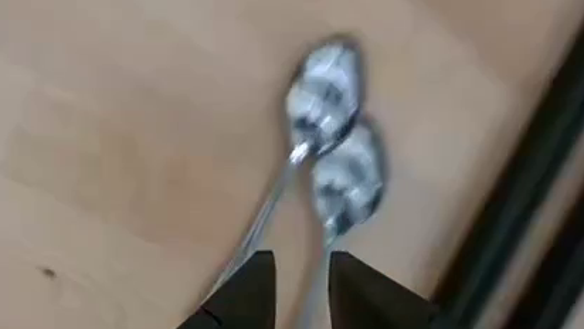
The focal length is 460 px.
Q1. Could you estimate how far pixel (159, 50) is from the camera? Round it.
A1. 21 cm

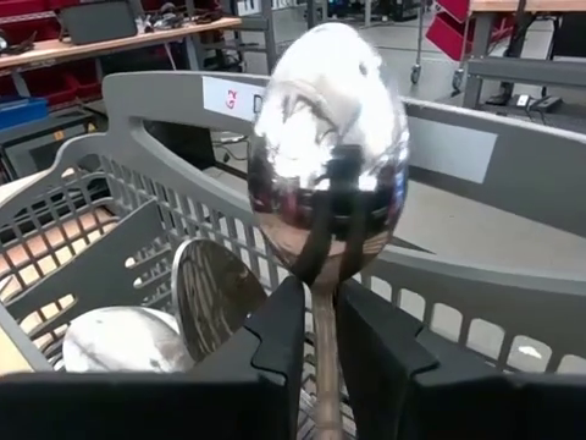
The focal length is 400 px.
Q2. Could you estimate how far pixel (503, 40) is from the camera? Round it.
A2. 248 cm

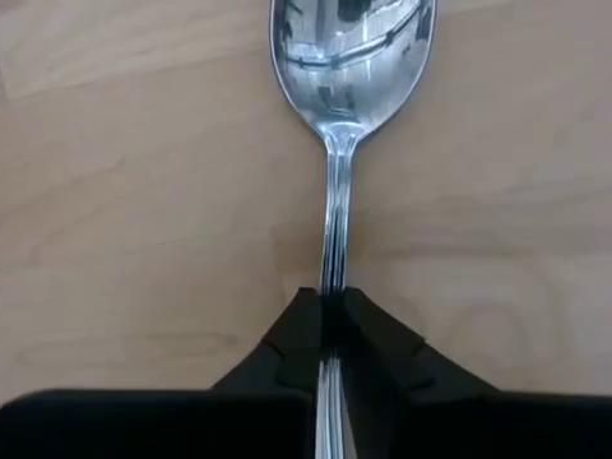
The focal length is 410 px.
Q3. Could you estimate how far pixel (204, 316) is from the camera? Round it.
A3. 10 cm

